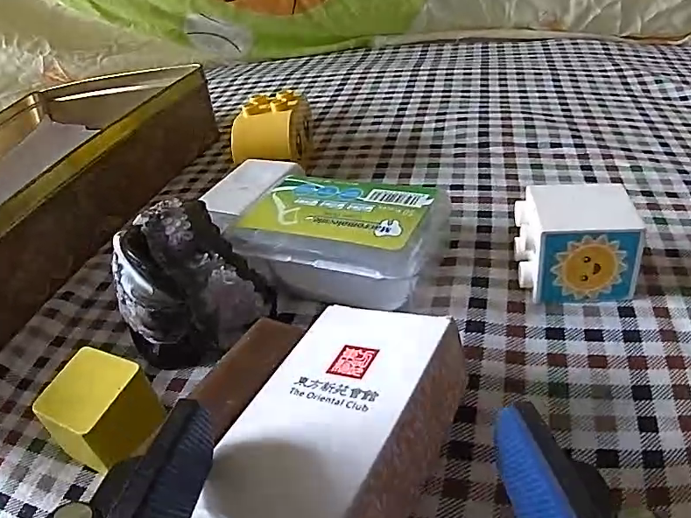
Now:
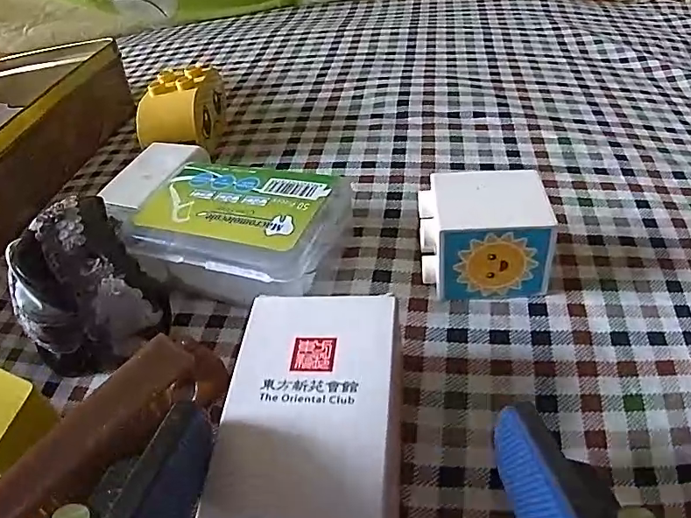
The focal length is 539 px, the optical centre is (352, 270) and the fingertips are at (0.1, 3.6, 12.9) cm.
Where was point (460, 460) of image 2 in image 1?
[567, 442]
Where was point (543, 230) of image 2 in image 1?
[634, 233]
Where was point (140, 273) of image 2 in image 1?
[248, 269]
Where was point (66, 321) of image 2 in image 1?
[175, 308]
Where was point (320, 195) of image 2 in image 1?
[424, 204]
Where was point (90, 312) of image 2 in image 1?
[199, 302]
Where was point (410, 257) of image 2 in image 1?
[504, 266]
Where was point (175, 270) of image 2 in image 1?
[280, 271]
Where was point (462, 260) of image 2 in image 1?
[560, 262]
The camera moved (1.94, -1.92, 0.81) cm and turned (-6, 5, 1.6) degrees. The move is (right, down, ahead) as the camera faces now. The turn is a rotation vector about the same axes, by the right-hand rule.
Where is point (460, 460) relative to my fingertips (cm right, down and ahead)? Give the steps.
In image 1: (567, 442)
Lens distortion: large, but it mostly cancels out here
Corrected for the turn = (567, 442) rotated by (6, -5, -1.6) degrees = (513, 372)
Shift in y = 372 - 460 = -88 px
Pixels from centre = 372 - 270 = 102 px
Depth = (focal length × move down - pixels from centre × move ahead) / shift = (539 × (-1.92) - 102 × 0.81) / (-88) = (-1034.88 - 82.62) / (-88) = -1117.5 / (-88) = 12.7 cm
Right of the camera ≈ 2.7 cm
Down from the camera ≈ 4.7 cm
From the fingertips = (right, down, depth) - fingertips = (2.7, 4.7, 12.7) - (0.1, 3.6, 12.9) = (2.6, 1.1, -0.2) cm
Between the fingers? maybe
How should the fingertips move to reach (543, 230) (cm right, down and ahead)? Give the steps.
In image 1: (634, 233)
Lens distortion: large, but it mostly cancels out here
Corrected for the turn = (634, 233) rotated by (6, -5, -1.6) degrees = (578, 171)
Shift in y = 171 - 230 = -59 px
Pixels from centre = 171 - 270 = -99 px
Depth = (focal length × move down - pixels from centre × move ahead) / shift = (539 × (-1.92) - (-99) × 0.81) / (-59) = (-1034.88 - (-80.19)) / (-59) = -954.69 / (-59) = 16.2 cm
Right of the camera ≈ 6.0 cm
Down from the camera ≈ -1.2 cm
From the fingertips = (right, down, depth) - fingertips = (6.0, -1.2, 16.2) - (0.1, 3.6, 12.9) = (5.9, -4.8, 3.3) cm
Between the fingers? no
